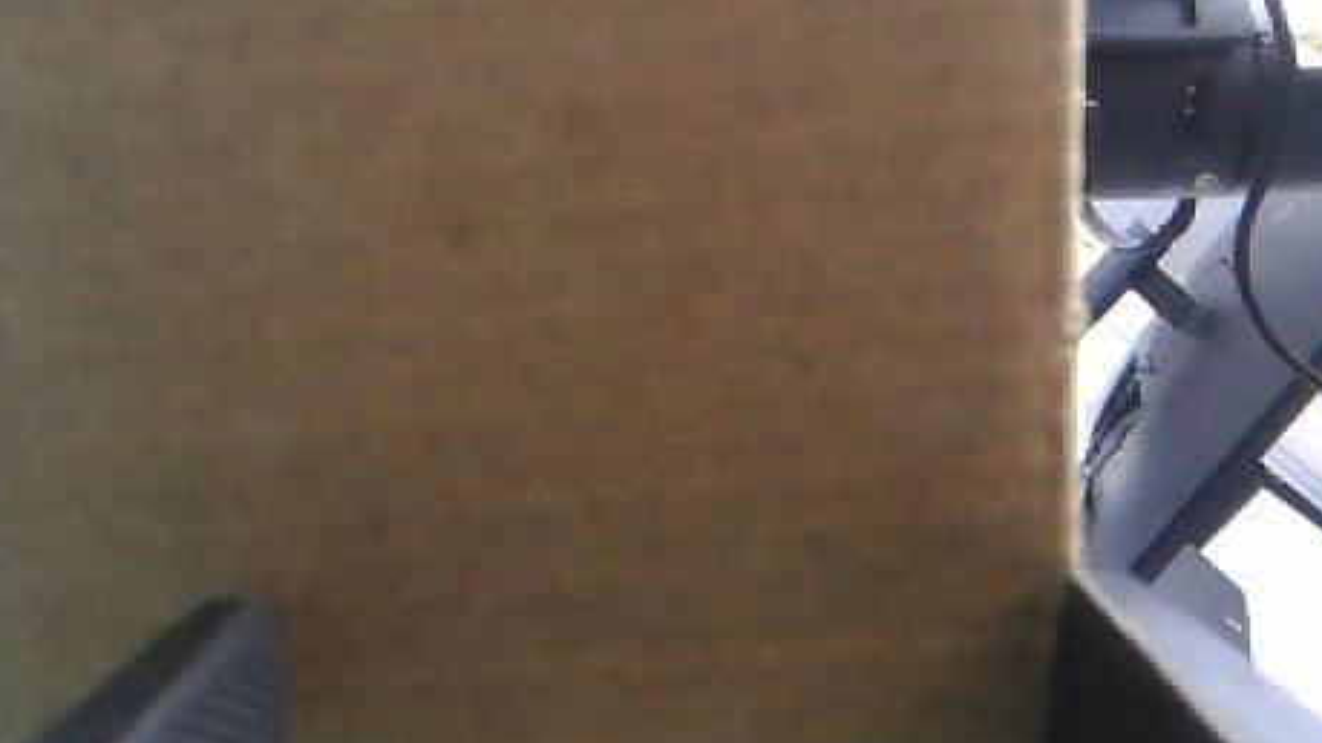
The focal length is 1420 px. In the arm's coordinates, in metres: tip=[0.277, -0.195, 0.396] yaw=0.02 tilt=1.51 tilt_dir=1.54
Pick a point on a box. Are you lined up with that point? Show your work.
Box: pixel (468, 272)
Going straight down, the gripper lands at: (672, 688)
Error right in the picture ~ -0.034 m
Error up in the picture ~ 0.006 m
Picture right, in the arm's axes = (cos(yaw), sin(yaw)) = (cos(0.02), sin(0.02)) = (1.000, 0.020)
Picture up, in the arm's axes = (-sin(yaw), cos(yaw)) = (-0.020, 1.000)
Move = error right * picture right + error up * picture up = -0.034 * (1.000, 0.020) + 0.006 * (-0.020, 1.000) = (-0.034, 0.005) m
New position = tip + move = (0.277, -0.195) + (-0.034, 0.005) = (0.243, -0.190) m
Length of the move = sqrt((-0.034)**2 + 0.005**2) = 0.034 m
Lined up (within 0.02 m)? 0.034 >= 0.02, so no
